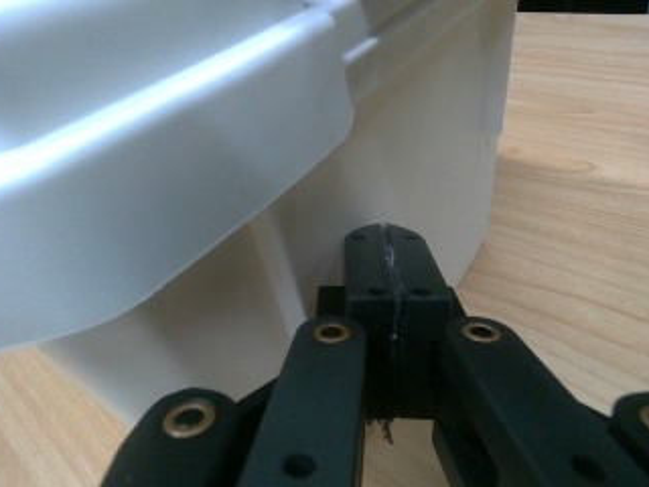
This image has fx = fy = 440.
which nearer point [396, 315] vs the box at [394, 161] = point [396, 315]
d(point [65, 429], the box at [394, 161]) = 6.6 in
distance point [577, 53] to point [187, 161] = 15.2 in
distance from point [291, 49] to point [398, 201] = 2.4 in
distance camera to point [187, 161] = 2.2 in
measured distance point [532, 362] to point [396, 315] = 0.9 in
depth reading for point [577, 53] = 13.5 in
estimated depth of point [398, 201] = 4.7 in
